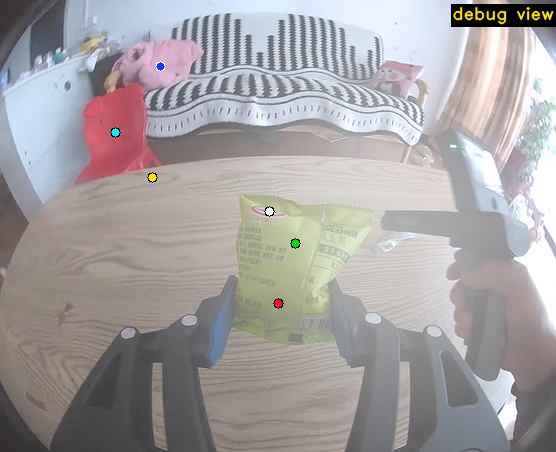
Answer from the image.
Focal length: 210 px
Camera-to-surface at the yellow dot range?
33.0 centimeters
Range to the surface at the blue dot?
75.8 centimeters
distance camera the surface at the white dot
10.5 centimeters
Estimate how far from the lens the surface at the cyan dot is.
66.5 centimeters
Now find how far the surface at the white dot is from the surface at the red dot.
4.4 centimeters
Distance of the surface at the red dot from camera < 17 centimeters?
Yes
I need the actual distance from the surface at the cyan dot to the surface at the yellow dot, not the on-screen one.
67.6 centimeters
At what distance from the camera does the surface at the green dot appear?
9.5 centimeters
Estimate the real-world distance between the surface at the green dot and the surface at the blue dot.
124.6 centimeters
